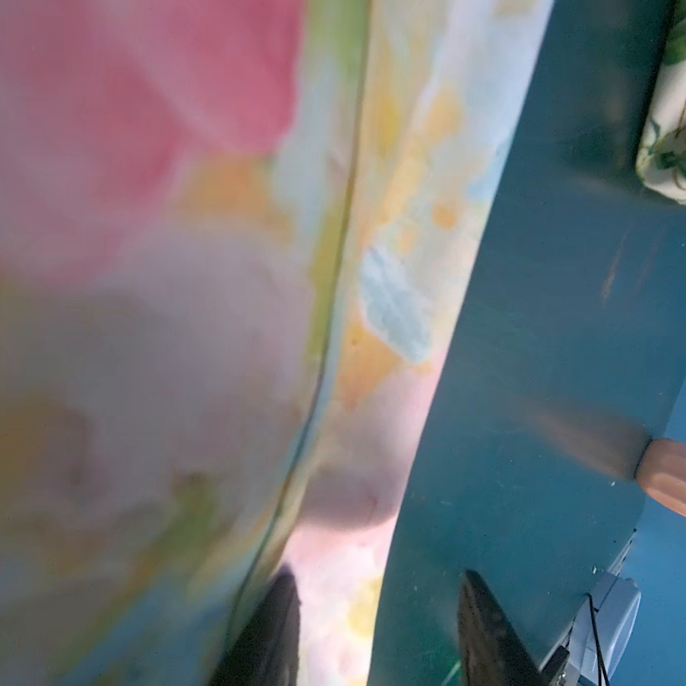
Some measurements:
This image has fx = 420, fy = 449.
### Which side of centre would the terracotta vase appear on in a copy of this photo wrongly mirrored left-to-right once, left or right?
left

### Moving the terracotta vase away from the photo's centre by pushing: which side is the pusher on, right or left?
left

